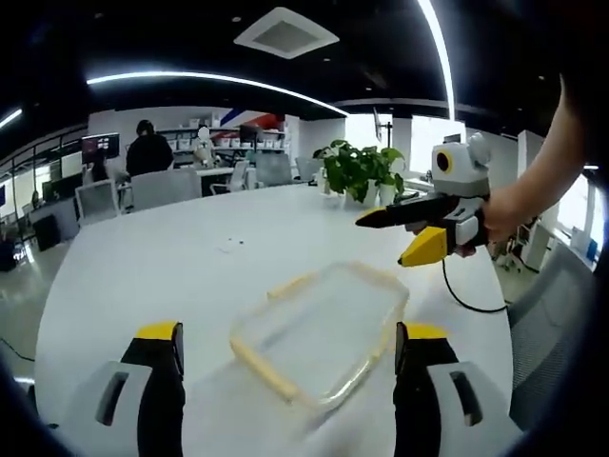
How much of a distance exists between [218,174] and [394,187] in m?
2.935

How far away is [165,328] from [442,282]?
425 mm

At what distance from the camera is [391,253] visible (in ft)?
1.415

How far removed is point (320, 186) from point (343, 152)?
34.0cm

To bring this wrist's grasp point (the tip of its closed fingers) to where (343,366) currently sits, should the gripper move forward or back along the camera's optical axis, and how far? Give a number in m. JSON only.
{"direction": "forward", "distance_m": 0.052}

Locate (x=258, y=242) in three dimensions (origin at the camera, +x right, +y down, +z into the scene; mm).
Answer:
(-93, 28, 468)

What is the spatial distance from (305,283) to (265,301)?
0.092 meters

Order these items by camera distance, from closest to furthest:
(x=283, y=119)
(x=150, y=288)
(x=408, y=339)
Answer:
(x=408, y=339) < (x=150, y=288) < (x=283, y=119)

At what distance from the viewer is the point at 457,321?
0.696 ft

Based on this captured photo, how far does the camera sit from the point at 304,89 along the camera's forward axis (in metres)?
4.273

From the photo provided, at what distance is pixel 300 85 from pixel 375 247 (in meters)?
5.016

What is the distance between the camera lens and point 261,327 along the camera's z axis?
8.97 inches

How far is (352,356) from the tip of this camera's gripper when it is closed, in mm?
128

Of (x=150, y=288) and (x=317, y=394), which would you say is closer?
(x=317, y=394)

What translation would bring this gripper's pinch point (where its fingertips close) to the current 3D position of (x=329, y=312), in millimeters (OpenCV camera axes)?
(46, 63, 135)

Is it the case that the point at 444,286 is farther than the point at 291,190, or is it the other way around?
the point at 291,190

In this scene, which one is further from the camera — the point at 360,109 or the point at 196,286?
the point at 360,109

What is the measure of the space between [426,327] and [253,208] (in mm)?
737

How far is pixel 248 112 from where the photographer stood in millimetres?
5289

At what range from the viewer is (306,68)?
3.154 meters

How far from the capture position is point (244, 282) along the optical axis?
31.8 cm

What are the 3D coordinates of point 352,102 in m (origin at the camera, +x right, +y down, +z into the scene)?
(1.631, -3.809, 4.988)

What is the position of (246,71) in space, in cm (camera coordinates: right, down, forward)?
(-105.0, -325.7, 310.9)

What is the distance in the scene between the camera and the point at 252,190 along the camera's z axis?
110.4 cm

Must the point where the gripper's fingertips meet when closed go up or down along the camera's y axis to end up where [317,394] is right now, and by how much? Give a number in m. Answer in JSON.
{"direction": "down", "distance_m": 0.106}

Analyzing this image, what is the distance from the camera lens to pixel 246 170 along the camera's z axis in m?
2.926

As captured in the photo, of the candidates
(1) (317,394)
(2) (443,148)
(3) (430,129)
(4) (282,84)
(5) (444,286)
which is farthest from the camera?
(3) (430,129)
